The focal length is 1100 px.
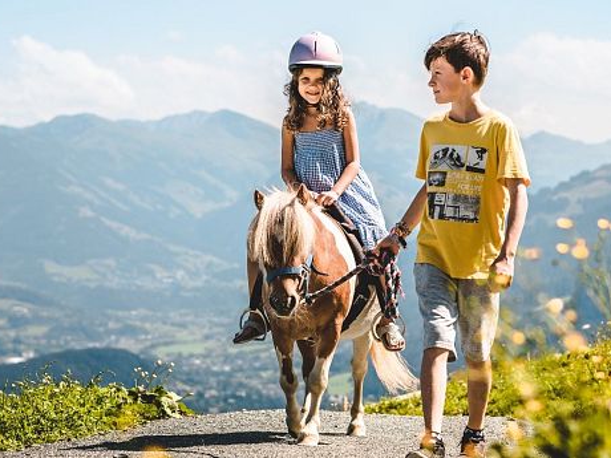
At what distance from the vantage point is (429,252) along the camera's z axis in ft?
24.0

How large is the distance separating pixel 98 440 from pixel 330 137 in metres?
3.73

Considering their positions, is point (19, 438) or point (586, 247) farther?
point (19, 438)

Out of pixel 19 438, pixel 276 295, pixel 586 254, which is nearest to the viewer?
pixel 586 254

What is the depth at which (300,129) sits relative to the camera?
10144mm

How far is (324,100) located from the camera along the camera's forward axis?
9.97m

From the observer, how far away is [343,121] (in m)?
10.0

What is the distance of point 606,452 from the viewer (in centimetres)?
367

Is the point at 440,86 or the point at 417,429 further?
the point at 417,429

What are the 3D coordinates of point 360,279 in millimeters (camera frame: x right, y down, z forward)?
(494, 452, 9816)

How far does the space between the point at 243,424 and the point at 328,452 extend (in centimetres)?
254

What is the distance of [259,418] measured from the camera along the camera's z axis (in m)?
11.9

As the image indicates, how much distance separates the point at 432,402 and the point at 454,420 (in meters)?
4.62

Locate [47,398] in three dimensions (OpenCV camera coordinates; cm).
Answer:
(-268, 177, 1158)

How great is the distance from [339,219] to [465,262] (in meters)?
3.03

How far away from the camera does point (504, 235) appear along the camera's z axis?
723cm

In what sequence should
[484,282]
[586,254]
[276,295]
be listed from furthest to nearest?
1. [276,295]
2. [484,282]
3. [586,254]

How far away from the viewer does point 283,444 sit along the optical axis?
31.9 feet

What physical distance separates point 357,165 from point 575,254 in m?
4.89

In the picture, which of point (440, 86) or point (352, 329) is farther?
point (352, 329)

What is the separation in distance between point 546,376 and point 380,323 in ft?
9.77

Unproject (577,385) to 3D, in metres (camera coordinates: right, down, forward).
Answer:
(1.44, 0.83, 5.75)

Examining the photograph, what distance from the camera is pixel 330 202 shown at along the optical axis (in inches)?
384
